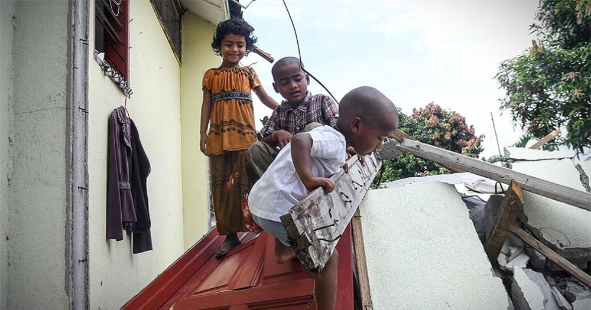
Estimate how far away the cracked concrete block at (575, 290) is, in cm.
349.6
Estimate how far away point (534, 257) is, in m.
3.707
